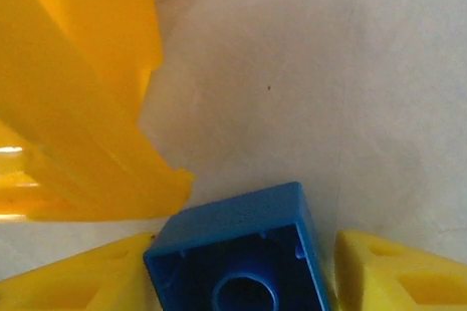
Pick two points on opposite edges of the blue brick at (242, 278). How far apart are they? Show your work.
True span ≈ 3.2 cm
Endpoints: (159, 298), (318, 261)
Span in the image = √((318 − 159)² + (298 − 261)²) = 163 px
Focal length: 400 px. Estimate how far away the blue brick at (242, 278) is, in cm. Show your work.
Depth = focal length × true span ÷ span in the image = 400 × 3.2 ÷ 163 = 7.9 cm
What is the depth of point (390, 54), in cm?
8.6
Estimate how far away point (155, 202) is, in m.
0.061
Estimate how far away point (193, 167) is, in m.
0.096
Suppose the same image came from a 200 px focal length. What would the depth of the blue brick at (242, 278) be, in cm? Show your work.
Depth = focal length × true span ÷ span in the image = 200 × 3.2 ÷ 163 = 3.9 cm
